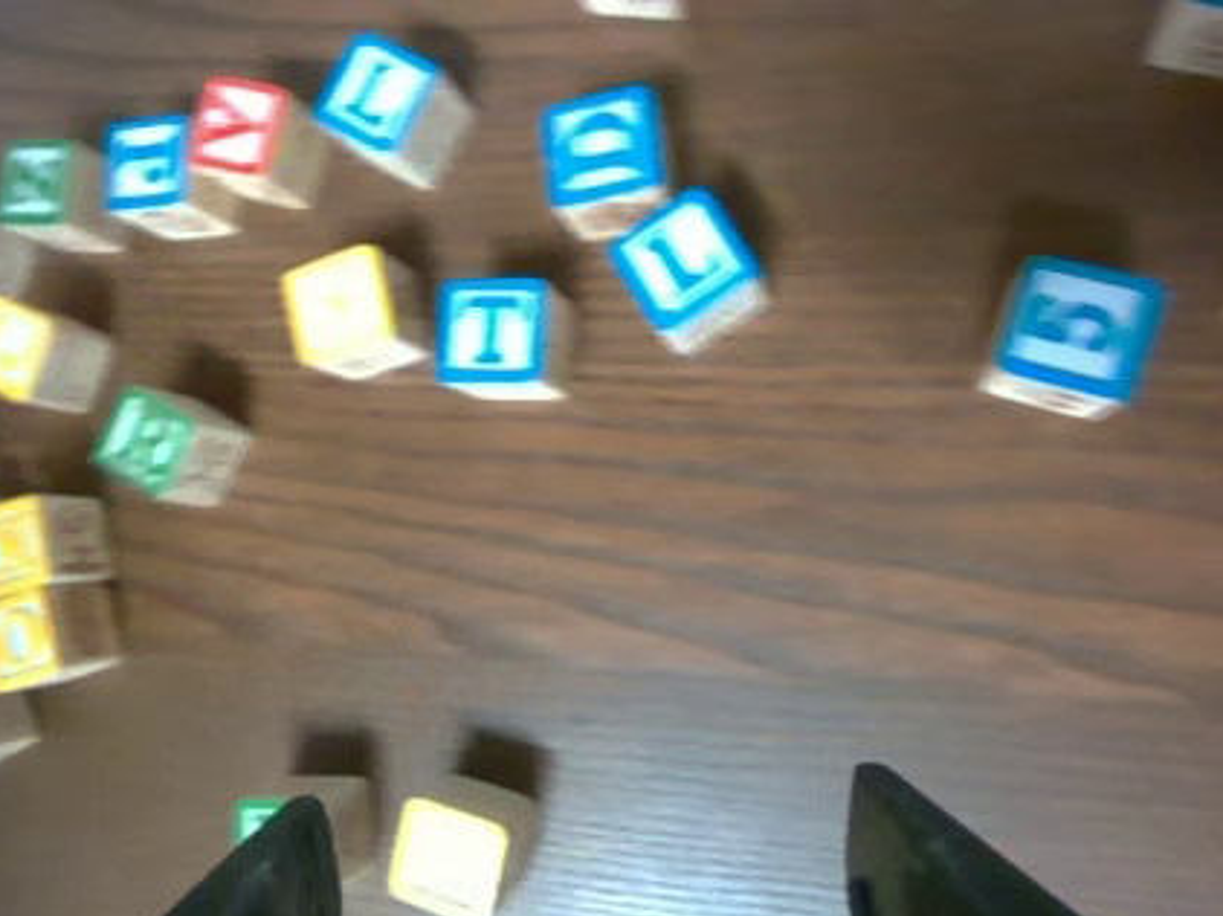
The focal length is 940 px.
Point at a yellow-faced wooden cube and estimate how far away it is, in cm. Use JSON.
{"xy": [36, 534], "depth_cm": 31.2}
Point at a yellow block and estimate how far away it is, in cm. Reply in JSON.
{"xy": [447, 844], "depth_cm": 26.5}
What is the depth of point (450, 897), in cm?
26.4
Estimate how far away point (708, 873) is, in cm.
27.5
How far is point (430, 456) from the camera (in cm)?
30.5
